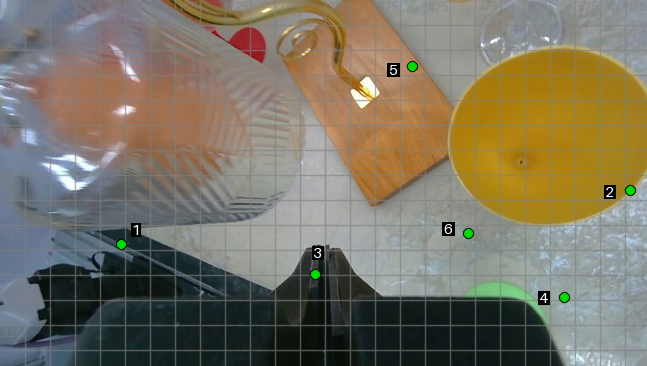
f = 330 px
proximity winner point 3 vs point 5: Point 3.
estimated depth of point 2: 5.4 inches.
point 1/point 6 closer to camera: Point 6.
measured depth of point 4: 11.0 inches.
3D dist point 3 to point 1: 23.7 inches.
